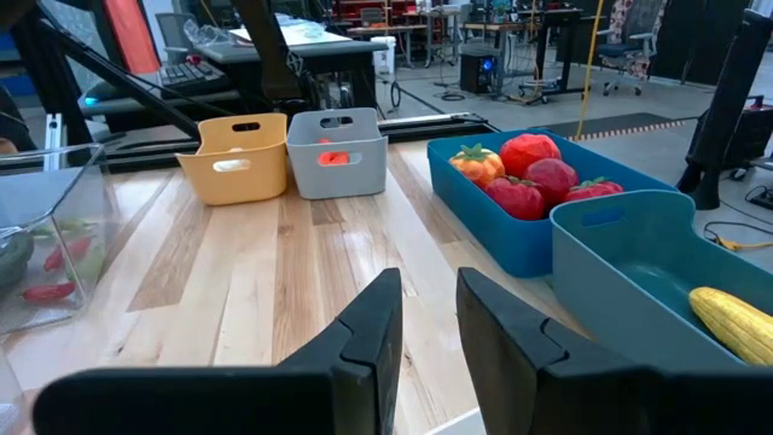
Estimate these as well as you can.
**Question:** What two moves in the plane at right angles to the fingers would put the TCP in line with the red chili seen at <54, 291>?
**Answer:** left: 30.8 cm; down: 12.1 cm

**Question:** Looking at this frame, how far are the fingertips from the fruit seen at <739, 324>?
**Answer:** 28.7 cm

**Question:** How far into the scene is the red chili seen at <54, 291>, counting from the camera?
**Answer:** 34.0 cm

